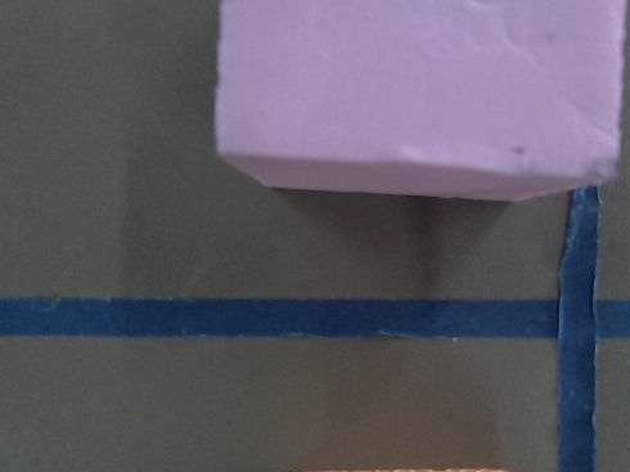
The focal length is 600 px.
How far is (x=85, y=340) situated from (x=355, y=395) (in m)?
0.070

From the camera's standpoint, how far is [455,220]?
15.0cm

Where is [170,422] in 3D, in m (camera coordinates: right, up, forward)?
(-0.037, -0.048, 0.153)

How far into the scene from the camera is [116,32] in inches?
6.10

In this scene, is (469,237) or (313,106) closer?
(313,106)

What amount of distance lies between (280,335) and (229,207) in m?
0.035

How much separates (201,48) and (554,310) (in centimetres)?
11.2

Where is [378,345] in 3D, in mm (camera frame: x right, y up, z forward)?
(16, -28, 151)

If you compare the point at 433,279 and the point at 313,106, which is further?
the point at 433,279

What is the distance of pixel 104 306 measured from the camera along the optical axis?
154 mm

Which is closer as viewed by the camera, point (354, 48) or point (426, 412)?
point (354, 48)

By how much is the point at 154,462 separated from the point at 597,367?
11.5cm

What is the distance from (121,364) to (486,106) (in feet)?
0.367

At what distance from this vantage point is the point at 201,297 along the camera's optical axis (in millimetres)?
153

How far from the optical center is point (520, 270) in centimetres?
14.9

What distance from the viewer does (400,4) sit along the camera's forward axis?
0.299ft

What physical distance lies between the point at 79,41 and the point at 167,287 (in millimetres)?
66

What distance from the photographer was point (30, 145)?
6.13 inches

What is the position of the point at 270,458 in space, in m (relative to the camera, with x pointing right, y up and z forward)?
(-0.011, -0.057, 0.152)

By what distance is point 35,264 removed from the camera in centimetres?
15.5

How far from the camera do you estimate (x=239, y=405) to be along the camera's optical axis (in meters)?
0.152
